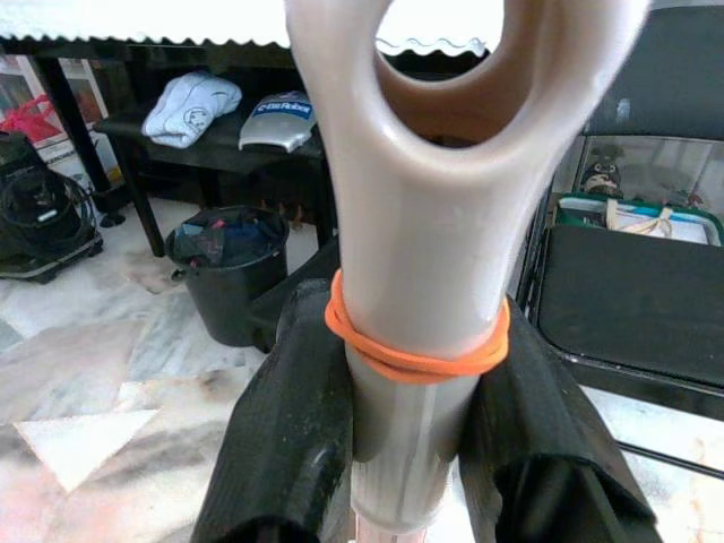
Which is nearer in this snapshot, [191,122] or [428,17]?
[428,17]

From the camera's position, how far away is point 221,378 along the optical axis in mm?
1063

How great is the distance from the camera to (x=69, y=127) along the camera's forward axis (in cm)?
147.0

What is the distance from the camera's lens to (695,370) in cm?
52.5

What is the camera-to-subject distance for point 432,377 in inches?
2.46

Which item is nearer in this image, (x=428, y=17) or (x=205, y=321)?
(x=428, y=17)

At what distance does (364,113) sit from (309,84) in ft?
0.034

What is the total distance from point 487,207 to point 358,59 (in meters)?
0.030

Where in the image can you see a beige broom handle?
(419, 226)

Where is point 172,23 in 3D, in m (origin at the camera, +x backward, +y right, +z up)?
(-1.002, -0.422, 0.540)

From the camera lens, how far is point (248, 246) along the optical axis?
1.031m

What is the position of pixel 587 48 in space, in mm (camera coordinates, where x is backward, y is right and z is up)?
(-61, 30, 30)

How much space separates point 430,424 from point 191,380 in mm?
1096

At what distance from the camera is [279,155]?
3.255 ft

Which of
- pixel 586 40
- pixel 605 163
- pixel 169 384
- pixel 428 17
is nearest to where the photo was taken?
pixel 586 40

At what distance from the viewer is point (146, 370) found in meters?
1.091

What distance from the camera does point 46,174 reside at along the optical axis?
130.8 centimetres

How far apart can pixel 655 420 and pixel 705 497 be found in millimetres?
153
